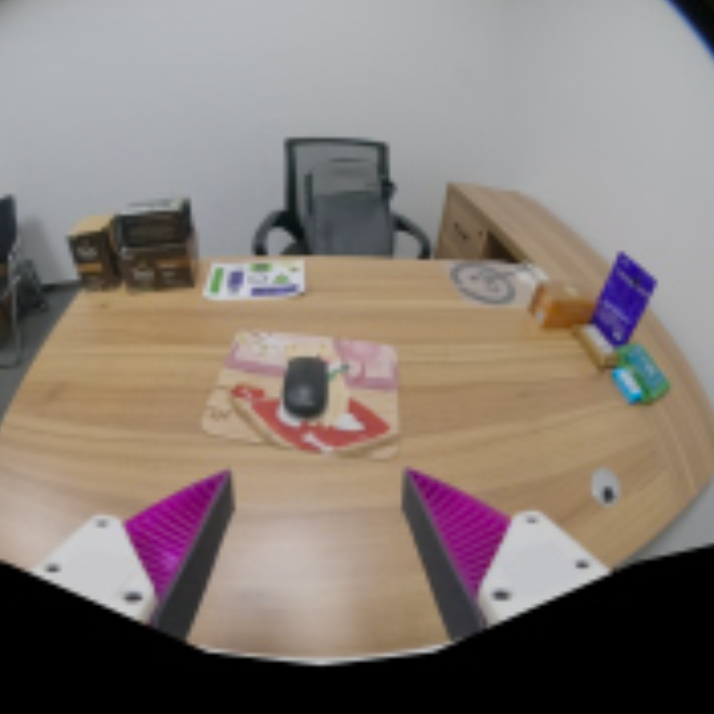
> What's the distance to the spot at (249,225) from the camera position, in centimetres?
~174.2 cm
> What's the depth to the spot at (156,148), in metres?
~1.342 m
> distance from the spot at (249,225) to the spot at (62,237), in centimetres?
~123.2 cm
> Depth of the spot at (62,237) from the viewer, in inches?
~59.2 in
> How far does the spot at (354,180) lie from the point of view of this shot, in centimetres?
~123.9 cm
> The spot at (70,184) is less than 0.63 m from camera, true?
Nope
